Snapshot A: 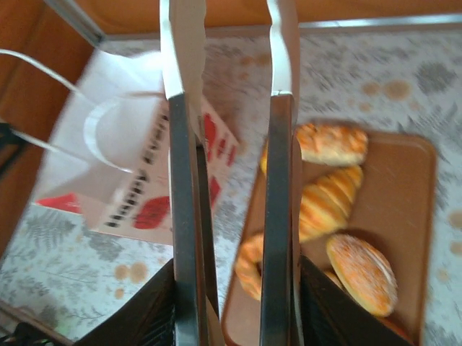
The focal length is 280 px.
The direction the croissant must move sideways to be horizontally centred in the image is left.
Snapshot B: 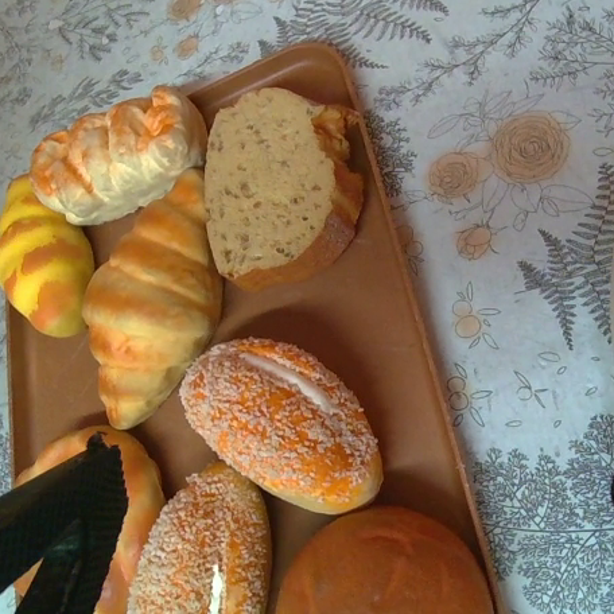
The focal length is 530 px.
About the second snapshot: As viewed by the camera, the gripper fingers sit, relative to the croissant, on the right.
